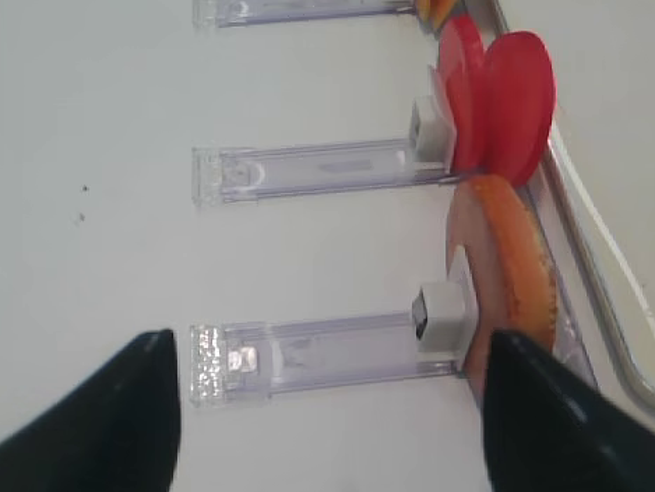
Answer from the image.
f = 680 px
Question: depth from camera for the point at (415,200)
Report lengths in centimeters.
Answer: 38.6 centimeters

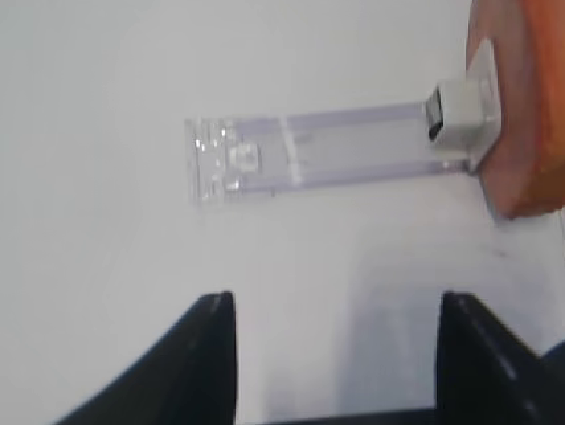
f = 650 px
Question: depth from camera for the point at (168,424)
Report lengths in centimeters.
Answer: 8.0 centimeters

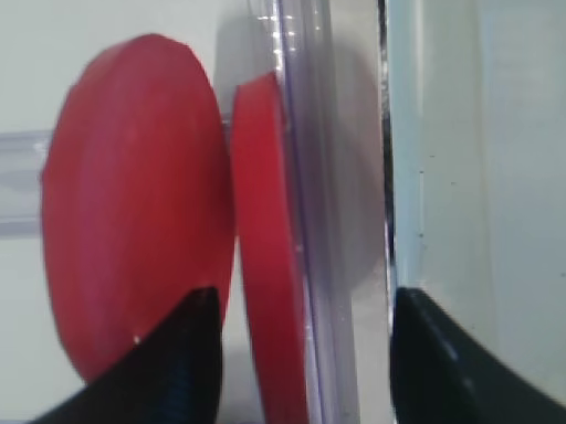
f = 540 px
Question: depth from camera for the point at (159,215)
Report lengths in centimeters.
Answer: 10.5 centimeters

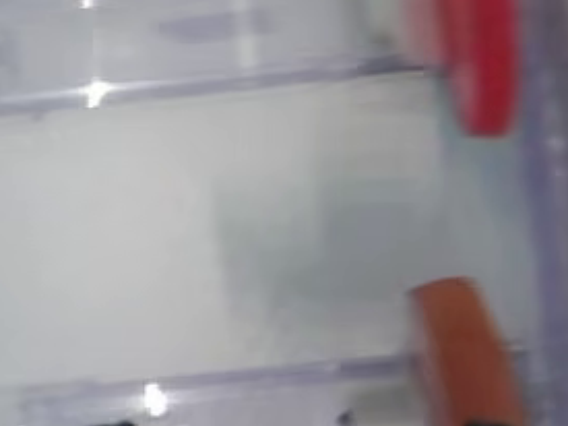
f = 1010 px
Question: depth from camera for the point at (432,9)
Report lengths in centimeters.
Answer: 23.4 centimeters

